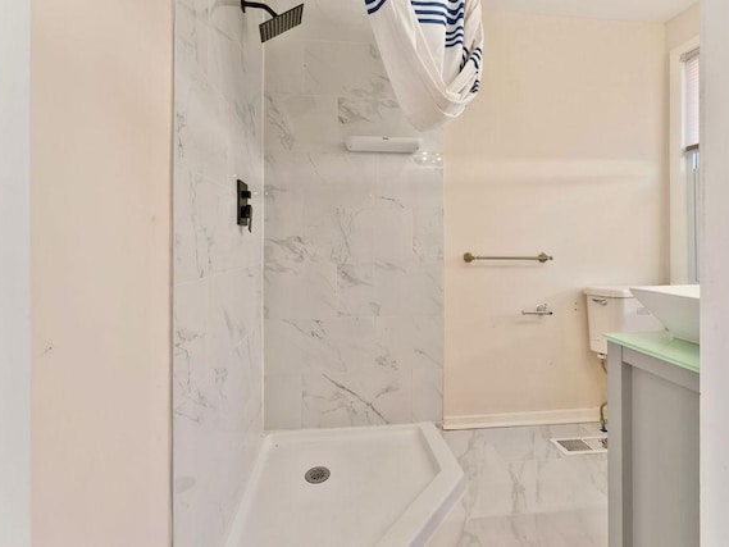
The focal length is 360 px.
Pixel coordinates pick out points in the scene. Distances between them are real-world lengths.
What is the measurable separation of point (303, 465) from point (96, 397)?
141 centimetres

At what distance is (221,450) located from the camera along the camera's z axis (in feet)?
3.75

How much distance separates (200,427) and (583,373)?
2.18 meters

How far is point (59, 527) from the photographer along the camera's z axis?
453mm

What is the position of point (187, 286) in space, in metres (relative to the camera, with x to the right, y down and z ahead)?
(-0.42, 0.03, 0.87)

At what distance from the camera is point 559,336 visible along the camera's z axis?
219 cm

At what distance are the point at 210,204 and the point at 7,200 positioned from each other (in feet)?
2.45

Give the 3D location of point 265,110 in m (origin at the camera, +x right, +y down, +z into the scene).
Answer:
(-0.52, -0.85, 1.92)

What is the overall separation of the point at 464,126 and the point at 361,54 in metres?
0.70

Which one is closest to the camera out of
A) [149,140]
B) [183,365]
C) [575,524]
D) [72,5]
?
[72,5]

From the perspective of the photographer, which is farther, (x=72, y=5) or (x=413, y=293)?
(x=413, y=293)

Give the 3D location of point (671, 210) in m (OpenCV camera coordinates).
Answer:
(1.91, -0.39, 2.22)

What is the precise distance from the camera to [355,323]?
1.98 m

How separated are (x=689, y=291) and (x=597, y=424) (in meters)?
1.61

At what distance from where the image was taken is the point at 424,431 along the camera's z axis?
1877 mm

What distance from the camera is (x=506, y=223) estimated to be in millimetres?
2159

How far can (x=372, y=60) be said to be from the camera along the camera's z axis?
1.97 m

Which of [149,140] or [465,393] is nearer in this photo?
[149,140]

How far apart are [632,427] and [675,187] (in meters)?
1.97

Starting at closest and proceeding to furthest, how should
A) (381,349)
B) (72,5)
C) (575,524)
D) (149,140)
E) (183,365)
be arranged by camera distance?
1. (72,5)
2. (149,140)
3. (183,365)
4. (575,524)
5. (381,349)

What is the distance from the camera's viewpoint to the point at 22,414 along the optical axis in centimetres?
35

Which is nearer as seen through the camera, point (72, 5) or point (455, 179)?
point (72, 5)

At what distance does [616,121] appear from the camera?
2.23 meters
